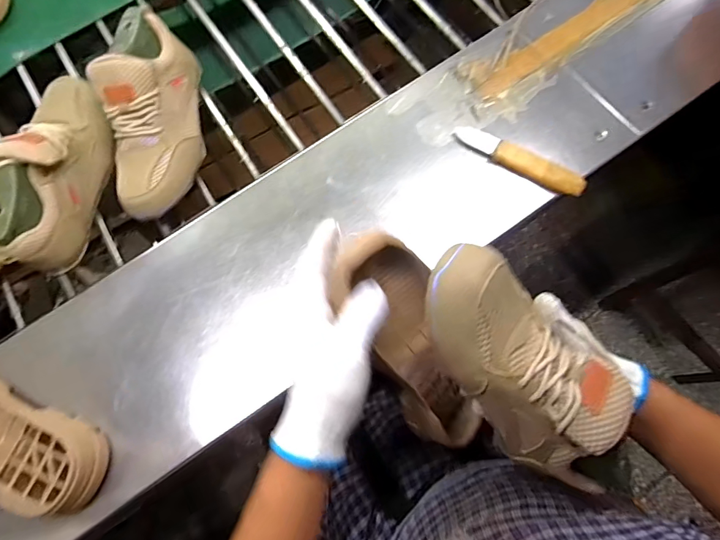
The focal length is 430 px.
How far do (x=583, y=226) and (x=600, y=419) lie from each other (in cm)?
102.3

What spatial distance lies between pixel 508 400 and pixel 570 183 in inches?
11.39

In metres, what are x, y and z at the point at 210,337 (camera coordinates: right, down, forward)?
(-0.169, 0.076, 0.482)

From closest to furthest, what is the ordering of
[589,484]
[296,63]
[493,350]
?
[493,350] < [589,484] < [296,63]

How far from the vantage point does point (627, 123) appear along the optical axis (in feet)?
1.72

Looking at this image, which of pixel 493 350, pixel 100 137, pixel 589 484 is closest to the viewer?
pixel 493 350

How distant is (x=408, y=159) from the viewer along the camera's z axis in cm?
52.8

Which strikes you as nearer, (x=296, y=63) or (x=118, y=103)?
(x=118, y=103)

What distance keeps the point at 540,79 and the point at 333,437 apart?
50.0 centimetres

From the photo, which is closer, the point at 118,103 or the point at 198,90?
the point at 118,103

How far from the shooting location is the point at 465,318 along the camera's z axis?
0.996 ft

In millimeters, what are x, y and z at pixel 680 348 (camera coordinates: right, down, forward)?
(835, 205, 1110)

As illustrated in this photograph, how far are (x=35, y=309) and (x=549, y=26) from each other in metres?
0.94

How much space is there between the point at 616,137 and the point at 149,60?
0.57 meters

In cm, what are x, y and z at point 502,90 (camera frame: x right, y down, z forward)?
(18.3, -22.9, 54.6)

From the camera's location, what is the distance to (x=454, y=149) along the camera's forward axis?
0.53 metres

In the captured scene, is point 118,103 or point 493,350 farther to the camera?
point 118,103

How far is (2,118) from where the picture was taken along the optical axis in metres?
0.64

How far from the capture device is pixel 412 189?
1.701 feet

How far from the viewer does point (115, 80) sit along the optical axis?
49.2 cm

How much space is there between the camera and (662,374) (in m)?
1.13

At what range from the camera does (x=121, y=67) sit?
491 millimetres

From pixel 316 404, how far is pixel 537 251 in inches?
40.85
